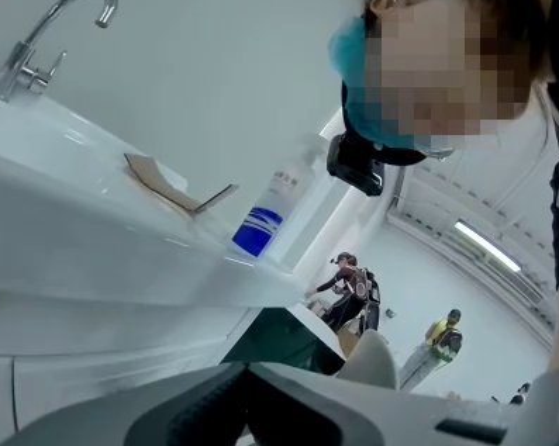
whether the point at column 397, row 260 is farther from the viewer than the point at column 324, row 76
yes
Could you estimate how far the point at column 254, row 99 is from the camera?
roughly 93.0 cm
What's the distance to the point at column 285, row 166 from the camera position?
roughly 34.4 cm
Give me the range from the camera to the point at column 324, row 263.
roughly 281.9 cm
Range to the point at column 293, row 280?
roughly 30.1 cm
